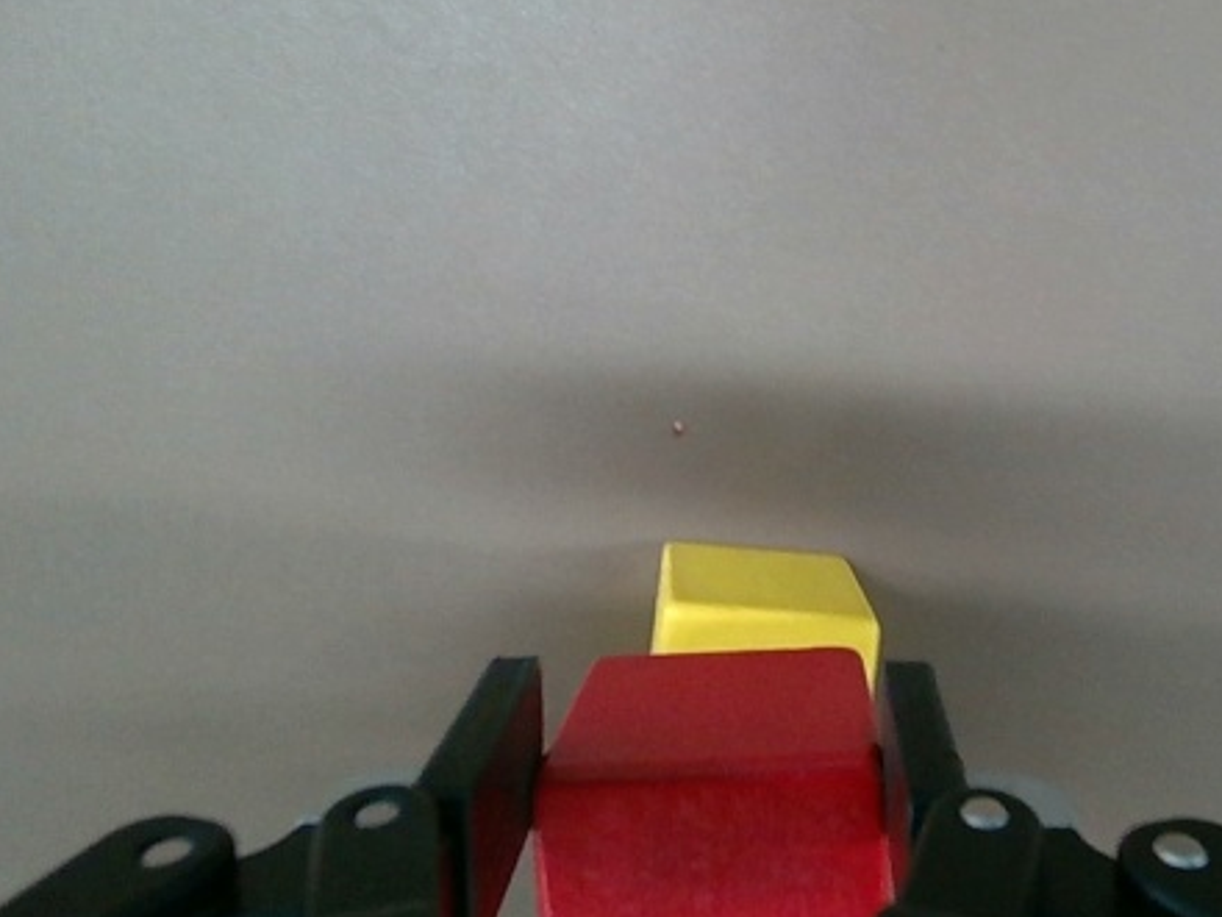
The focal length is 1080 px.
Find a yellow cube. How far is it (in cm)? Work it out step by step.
Position in the image: (726, 598)
Opposite edges: (659, 591), (877, 621)
Apparent size = √((877 − 659)² + (621 − 591)²) = 220 px
Real size ≈ 5.1 cm
Distance from the camera = focal length × real size ÷ apparent size = 1080 × 5.1 ÷ 220 = 25.0 cm
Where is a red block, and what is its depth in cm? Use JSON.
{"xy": [706, 821], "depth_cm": 15.4}
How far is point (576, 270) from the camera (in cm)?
27.7
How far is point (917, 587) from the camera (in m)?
0.296
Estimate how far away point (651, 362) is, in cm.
28.2
